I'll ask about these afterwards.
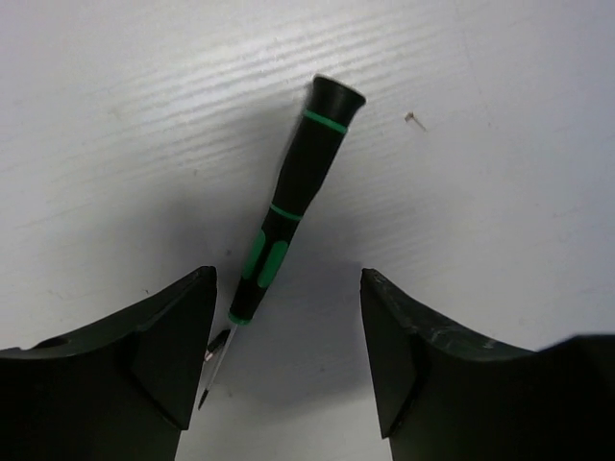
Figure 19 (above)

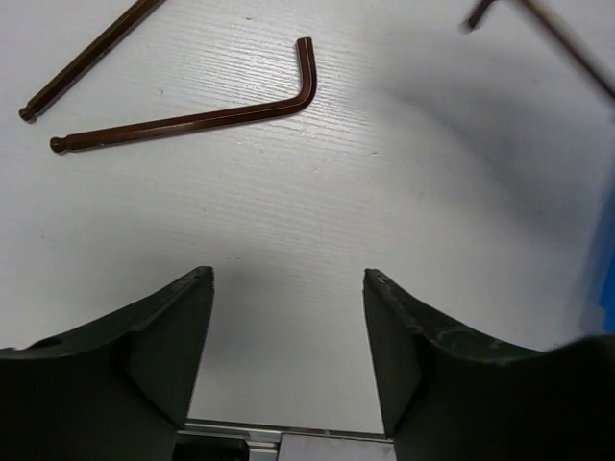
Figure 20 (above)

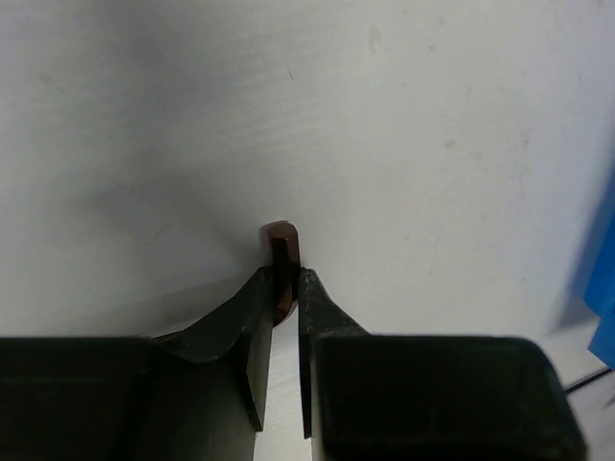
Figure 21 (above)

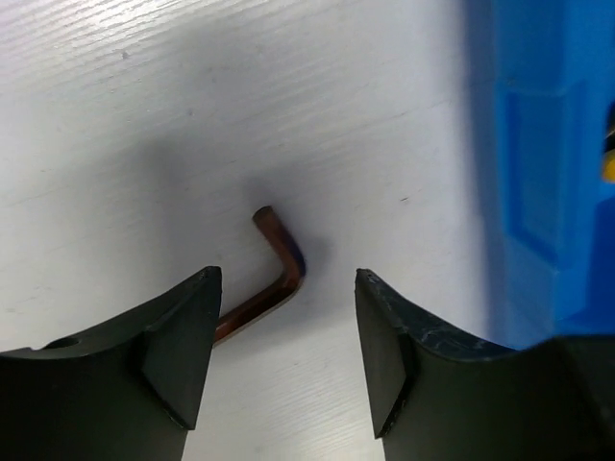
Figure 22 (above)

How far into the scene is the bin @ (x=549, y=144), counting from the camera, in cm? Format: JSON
{"value_cm": 12.6}
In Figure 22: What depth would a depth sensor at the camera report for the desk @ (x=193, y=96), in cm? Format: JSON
{"value_cm": 13.5}
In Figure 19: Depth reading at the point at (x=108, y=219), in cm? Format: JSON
{"value_cm": 14.1}
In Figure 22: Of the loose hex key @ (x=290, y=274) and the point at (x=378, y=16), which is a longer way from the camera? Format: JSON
{"value": "loose hex key @ (x=290, y=274)"}
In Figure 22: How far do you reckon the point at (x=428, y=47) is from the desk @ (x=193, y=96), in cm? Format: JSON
{"value_cm": 9.2}
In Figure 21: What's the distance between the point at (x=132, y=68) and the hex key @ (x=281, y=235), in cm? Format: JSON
{"value_cm": 7.0}
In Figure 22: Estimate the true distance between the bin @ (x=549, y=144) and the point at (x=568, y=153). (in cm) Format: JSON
{"value_cm": 0.7}
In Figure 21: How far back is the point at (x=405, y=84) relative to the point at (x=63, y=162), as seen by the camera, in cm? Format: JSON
{"value_cm": 2.2}
